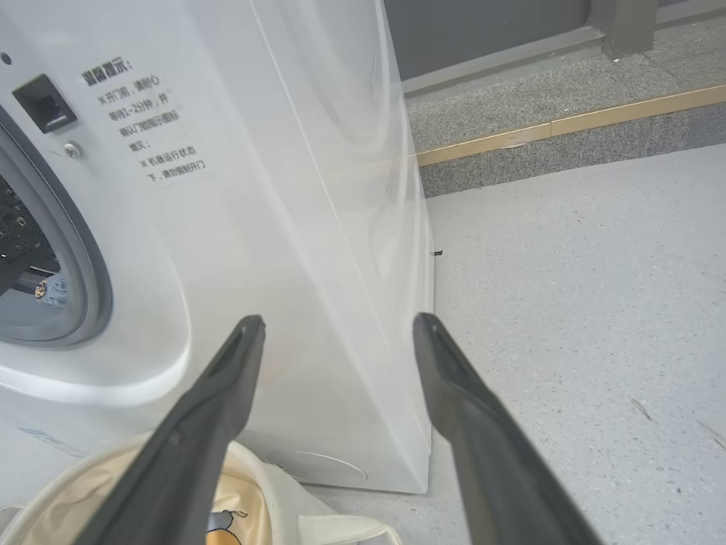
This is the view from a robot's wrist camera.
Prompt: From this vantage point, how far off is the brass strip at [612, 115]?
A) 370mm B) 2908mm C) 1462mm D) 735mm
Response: D) 735mm

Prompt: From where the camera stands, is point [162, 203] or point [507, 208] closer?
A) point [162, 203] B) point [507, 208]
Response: A) point [162, 203]

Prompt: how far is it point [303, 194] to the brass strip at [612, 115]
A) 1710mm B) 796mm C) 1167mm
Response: B) 796mm

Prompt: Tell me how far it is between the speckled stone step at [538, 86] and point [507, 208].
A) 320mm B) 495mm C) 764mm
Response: A) 320mm

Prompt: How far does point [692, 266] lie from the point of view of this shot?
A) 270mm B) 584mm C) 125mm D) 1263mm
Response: B) 584mm

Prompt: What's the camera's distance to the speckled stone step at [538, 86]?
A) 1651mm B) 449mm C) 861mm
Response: C) 861mm

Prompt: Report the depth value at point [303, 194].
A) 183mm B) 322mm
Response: A) 183mm

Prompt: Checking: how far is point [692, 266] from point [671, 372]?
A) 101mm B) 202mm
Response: B) 202mm

